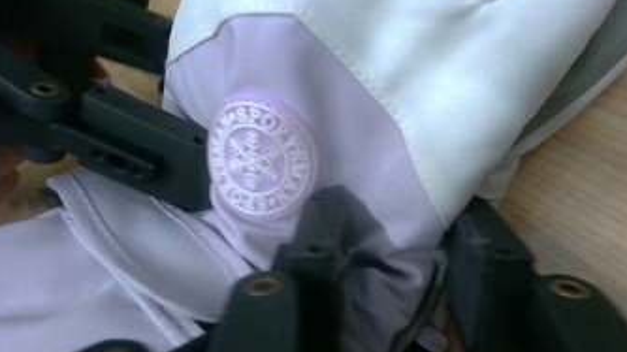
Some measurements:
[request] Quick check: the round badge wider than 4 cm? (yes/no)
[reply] No
